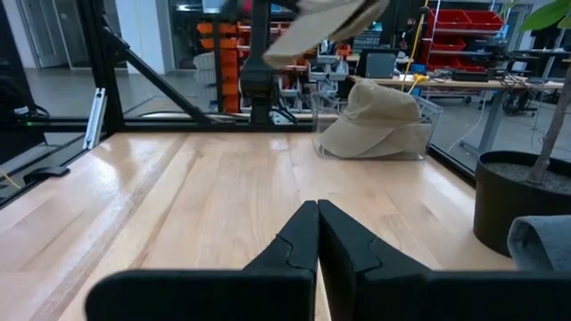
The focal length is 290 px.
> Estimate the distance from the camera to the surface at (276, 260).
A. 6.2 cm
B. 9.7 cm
A. 6.2 cm
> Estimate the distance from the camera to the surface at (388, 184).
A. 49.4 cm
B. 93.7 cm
A. 49.4 cm
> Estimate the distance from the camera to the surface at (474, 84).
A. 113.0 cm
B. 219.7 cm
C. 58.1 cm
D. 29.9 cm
B. 219.7 cm
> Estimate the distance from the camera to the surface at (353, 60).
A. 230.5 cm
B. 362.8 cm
A. 230.5 cm
